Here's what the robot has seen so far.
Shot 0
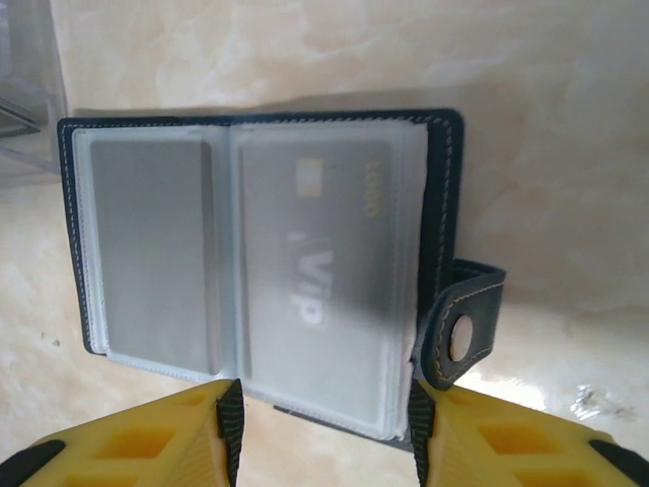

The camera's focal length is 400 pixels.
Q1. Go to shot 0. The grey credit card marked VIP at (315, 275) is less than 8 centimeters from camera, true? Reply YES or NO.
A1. NO.

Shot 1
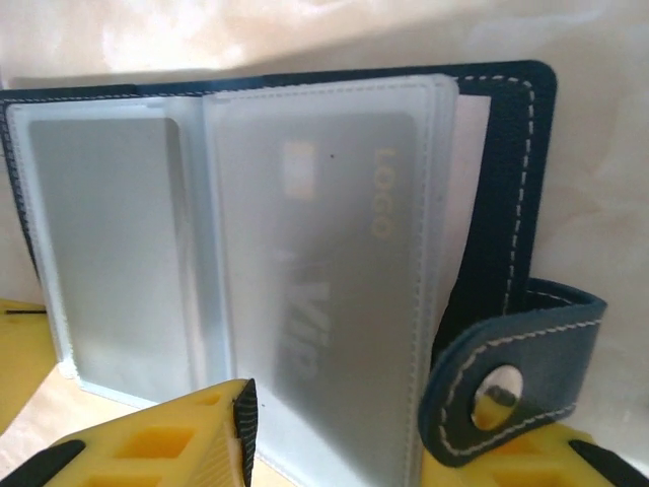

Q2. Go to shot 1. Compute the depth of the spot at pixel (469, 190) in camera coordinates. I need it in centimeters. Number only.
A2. 7.6

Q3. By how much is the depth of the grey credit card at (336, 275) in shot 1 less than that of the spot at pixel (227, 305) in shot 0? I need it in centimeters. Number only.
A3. 5.2

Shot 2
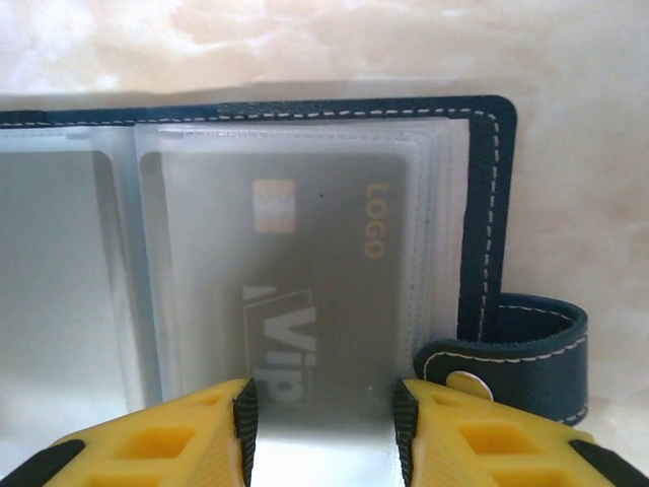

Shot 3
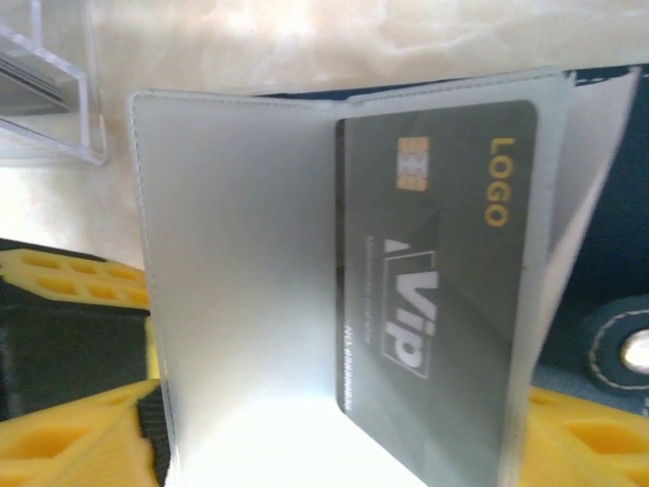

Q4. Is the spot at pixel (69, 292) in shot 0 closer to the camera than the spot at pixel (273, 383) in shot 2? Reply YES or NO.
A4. NO.

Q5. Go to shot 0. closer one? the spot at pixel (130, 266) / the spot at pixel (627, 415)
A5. spot at pixel (627, 415)

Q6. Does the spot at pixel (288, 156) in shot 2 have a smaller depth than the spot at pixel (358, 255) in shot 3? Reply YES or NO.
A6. YES.

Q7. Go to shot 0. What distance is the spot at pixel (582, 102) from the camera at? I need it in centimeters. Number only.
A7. 10.4

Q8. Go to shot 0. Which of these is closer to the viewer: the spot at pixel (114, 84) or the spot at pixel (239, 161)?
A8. spot at pixel (239, 161)

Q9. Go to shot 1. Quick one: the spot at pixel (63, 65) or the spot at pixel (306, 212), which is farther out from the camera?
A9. spot at pixel (63, 65)

